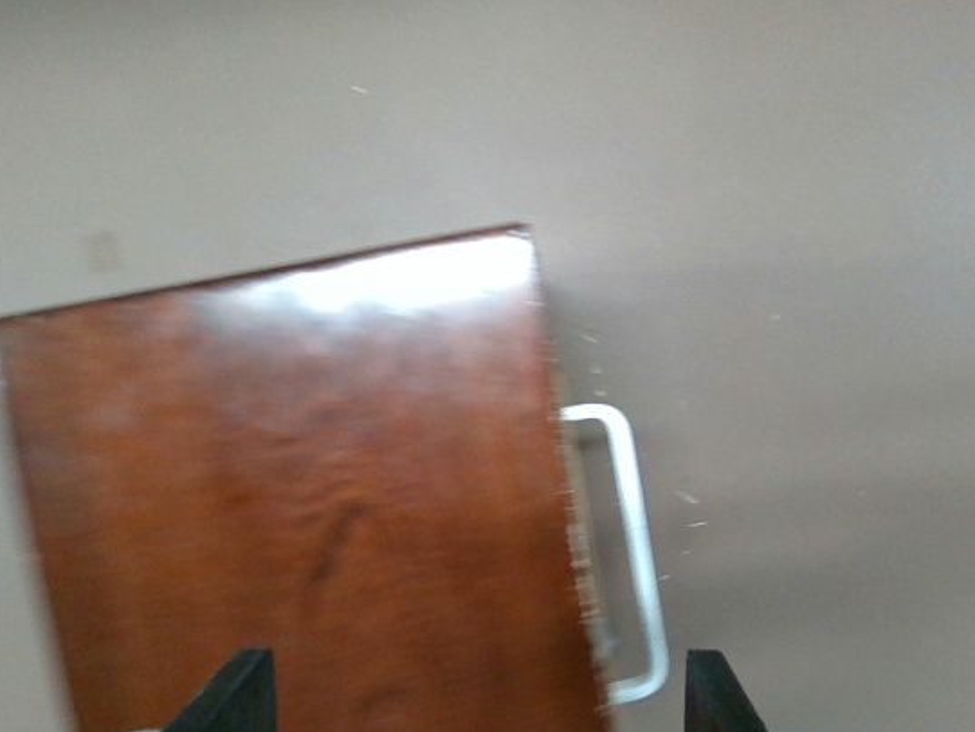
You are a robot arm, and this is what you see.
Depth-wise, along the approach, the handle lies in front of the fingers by 9.7 in.
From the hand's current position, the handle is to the right.
